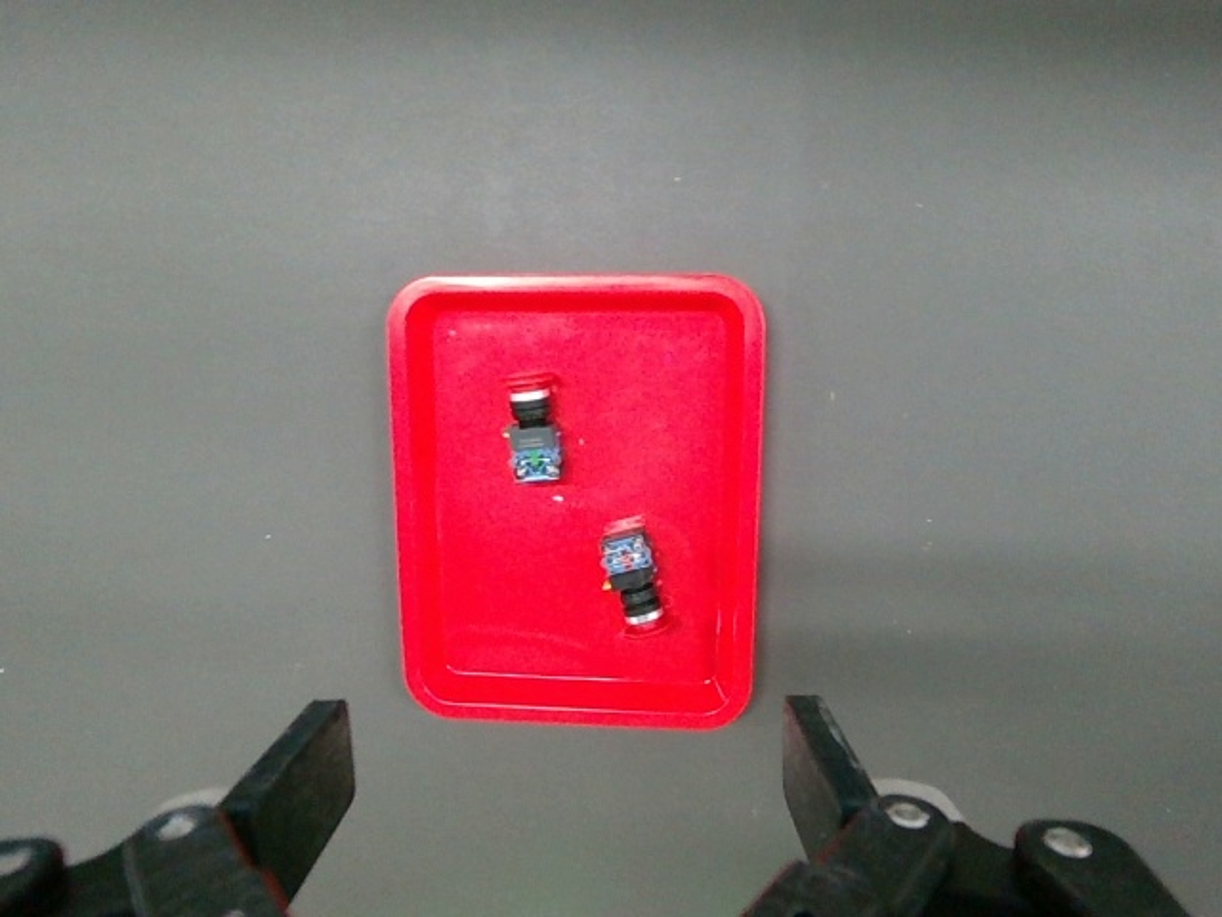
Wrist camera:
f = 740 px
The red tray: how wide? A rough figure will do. around 270 mm
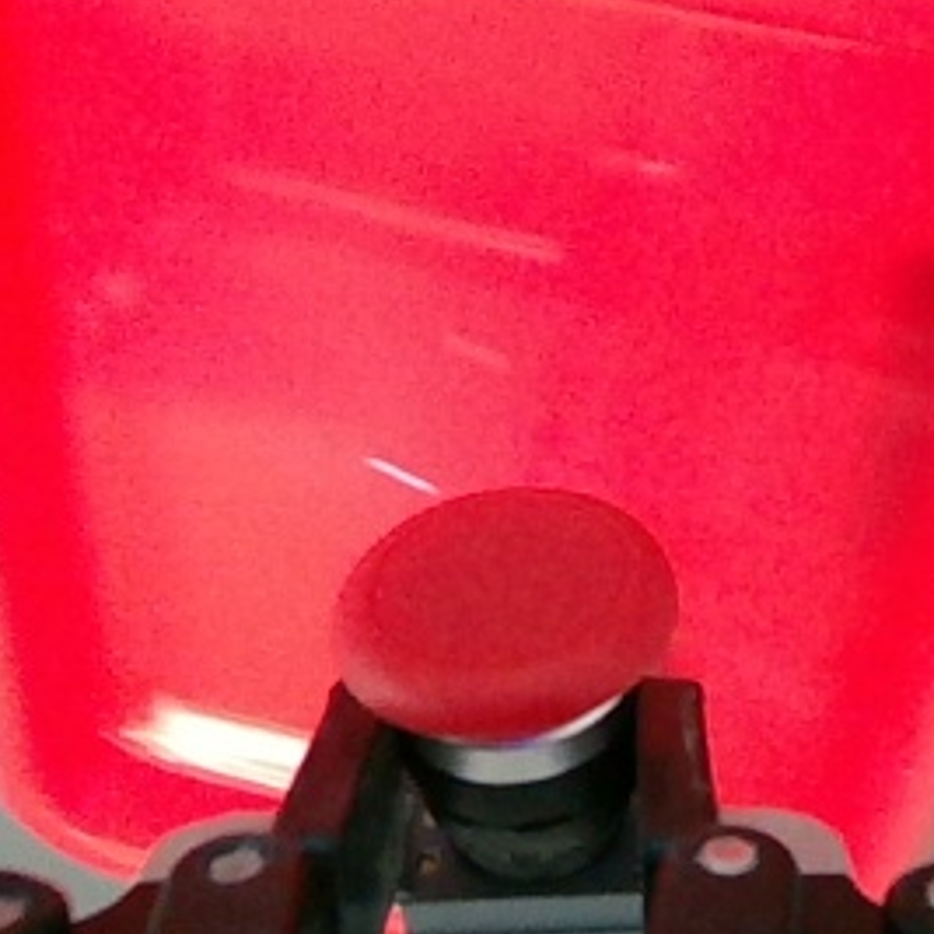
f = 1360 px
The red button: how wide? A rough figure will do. around 38 mm
